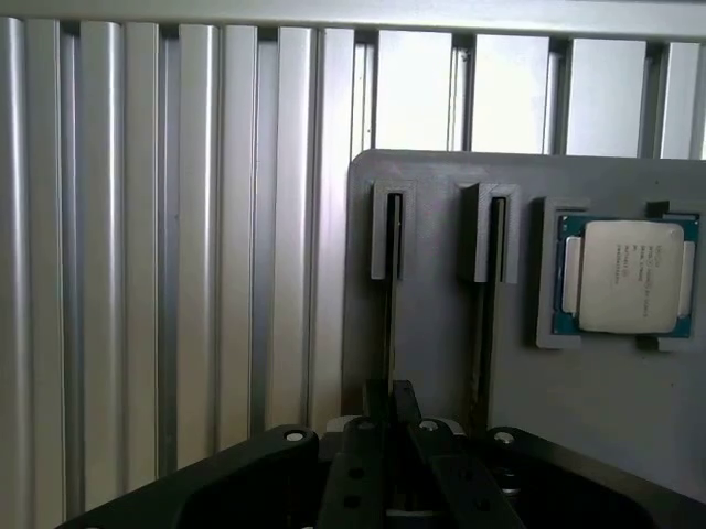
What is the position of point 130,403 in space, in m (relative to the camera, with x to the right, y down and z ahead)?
(-0.094, 0.057, 0.184)

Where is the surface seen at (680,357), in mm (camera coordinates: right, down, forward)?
(134, 36, 176)

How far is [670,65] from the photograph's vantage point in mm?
177

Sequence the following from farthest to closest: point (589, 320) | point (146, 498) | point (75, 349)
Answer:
1. point (75, 349)
2. point (589, 320)
3. point (146, 498)

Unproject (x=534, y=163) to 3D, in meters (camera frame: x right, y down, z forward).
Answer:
(0.072, -0.042, 0.172)

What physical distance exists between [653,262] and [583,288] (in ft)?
0.091

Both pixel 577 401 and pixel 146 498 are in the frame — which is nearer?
pixel 146 498

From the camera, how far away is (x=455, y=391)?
17.6 centimetres

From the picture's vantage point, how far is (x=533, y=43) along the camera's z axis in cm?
17.6

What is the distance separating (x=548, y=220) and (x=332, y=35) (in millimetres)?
113

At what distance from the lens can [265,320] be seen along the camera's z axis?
0.603 feet

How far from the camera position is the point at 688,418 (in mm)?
177

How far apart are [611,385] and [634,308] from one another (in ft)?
0.120

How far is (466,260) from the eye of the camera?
162 millimetres

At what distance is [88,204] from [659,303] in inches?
9.03

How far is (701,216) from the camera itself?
16.2cm

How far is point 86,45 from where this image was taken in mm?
176

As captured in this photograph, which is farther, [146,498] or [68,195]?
[68,195]

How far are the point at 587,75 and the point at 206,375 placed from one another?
0.662ft

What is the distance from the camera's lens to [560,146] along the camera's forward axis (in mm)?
180

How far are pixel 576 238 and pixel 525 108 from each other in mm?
59

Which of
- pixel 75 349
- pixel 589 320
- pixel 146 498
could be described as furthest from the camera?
pixel 75 349

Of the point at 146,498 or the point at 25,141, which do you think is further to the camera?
the point at 25,141
